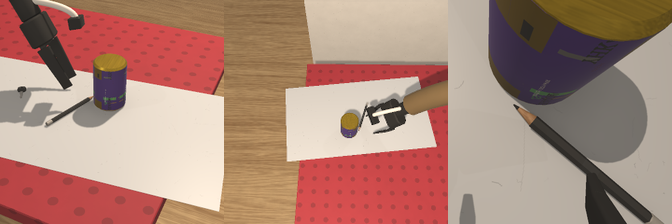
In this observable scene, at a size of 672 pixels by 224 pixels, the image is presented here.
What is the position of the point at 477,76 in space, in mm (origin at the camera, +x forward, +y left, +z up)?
(163, 58, 25)

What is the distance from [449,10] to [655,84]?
6.90 inches

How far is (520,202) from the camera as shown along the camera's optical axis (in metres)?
0.157

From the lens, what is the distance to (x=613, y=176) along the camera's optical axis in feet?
0.592

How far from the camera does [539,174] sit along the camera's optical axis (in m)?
0.164

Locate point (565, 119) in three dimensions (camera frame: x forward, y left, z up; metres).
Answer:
(0.177, -0.004, -0.006)

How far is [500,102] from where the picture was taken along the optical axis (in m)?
0.164

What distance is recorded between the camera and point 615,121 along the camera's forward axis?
0.190 m

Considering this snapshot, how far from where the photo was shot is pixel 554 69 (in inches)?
3.97

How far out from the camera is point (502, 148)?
15.9 cm

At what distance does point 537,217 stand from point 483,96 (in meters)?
0.092

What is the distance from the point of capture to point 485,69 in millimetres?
165

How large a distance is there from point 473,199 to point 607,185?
3.62 inches

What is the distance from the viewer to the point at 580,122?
0.591 feet

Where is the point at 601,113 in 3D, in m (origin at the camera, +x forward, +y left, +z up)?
(0.187, -0.033, -0.001)
